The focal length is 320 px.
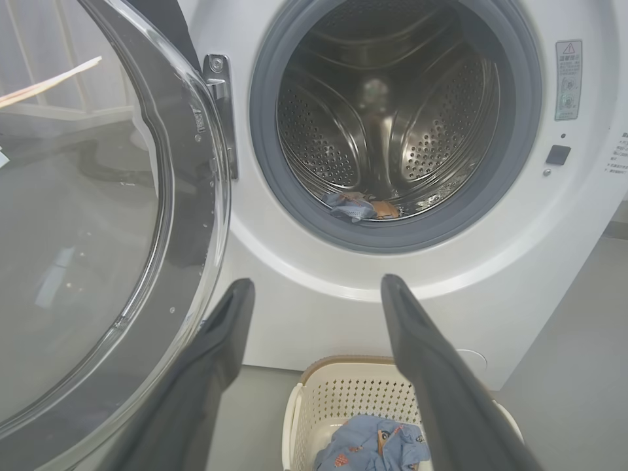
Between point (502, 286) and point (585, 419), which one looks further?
point (585, 419)

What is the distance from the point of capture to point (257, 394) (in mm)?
565

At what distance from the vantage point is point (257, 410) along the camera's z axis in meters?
0.542

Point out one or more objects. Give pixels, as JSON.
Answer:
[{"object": "open door", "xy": [53, 229]}]

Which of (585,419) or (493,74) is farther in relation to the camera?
(585,419)

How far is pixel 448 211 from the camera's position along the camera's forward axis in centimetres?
40.8

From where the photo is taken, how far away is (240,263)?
0.455m

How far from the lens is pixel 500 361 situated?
51.9 cm

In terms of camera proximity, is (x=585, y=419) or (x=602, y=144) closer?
(x=602, y=144)

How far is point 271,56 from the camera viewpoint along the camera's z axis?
320 millimetres

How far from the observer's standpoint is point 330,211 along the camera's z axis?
451 mm

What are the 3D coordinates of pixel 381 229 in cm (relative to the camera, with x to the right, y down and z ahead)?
(9.2, -0.7, 44.0)

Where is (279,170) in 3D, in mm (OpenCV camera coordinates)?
(-42, -79, 395)

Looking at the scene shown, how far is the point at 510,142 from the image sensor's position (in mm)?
347

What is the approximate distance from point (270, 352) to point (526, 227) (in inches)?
17.15

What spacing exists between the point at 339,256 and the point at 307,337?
0.161m

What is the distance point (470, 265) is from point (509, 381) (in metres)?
0.333

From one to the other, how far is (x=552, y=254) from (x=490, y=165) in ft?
0.486
